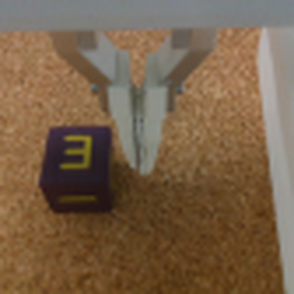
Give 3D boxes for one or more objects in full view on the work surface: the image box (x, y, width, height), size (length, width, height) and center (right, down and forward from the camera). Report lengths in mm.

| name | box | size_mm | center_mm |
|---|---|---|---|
| purple cube | [38, 126, 74, 88] | [36, 34, 34] | [-35, 14, 202] |

